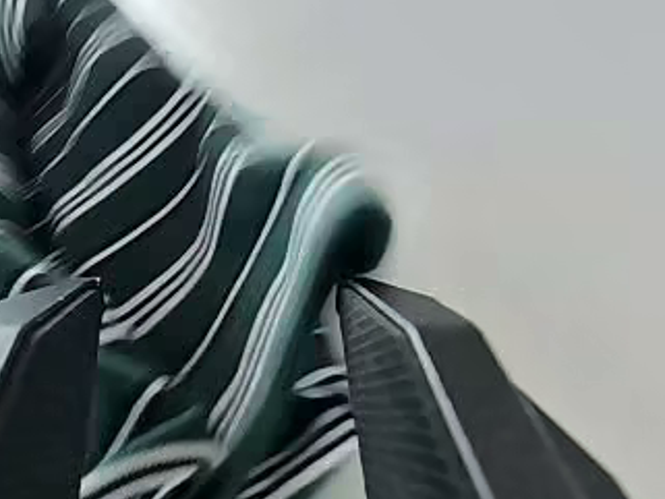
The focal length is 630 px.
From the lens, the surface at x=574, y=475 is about 0.06m away.
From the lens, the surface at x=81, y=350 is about 0.08m away.
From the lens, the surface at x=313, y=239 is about 0.10m away.
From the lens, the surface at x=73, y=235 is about 0.17m away.
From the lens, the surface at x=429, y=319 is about 0.08m away.
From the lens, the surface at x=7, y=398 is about 0.06m away.
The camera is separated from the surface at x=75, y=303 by 0.08m.
